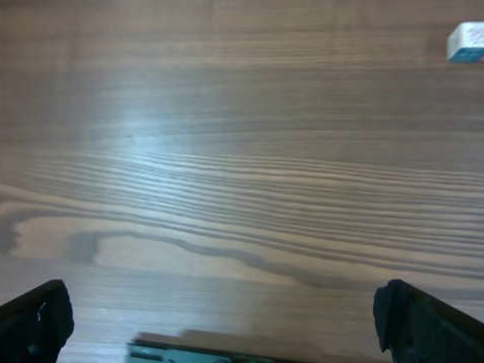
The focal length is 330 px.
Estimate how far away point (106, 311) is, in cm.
41.5
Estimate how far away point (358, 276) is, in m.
0.371
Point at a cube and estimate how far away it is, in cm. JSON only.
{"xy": [468, 40], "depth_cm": 35.9}
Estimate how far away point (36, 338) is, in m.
0.081
